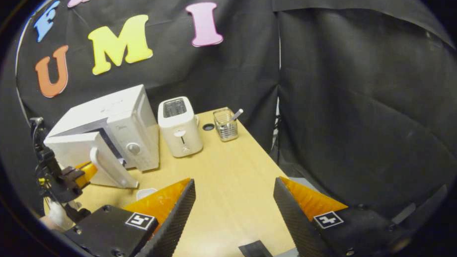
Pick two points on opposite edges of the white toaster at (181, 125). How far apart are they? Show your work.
True size ≈ 12.9 cm
Edges: (161, 132), (198, 121)
Apparent size = sqrt((198 - 161)^2 + (132 - 121)^2) = 39 px
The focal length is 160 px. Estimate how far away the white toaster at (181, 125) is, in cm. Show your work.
Depth = focal length * true size / apparent size = 160 * 12.9 / 39 = 52.9 cm
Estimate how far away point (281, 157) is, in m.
1.27
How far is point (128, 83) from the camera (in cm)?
68.9
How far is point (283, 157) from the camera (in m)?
1.25
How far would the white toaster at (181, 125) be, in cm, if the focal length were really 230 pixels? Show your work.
Depth = focal length * true size / apparent size = 230 * 12.9 / 39 = 76.1 cm
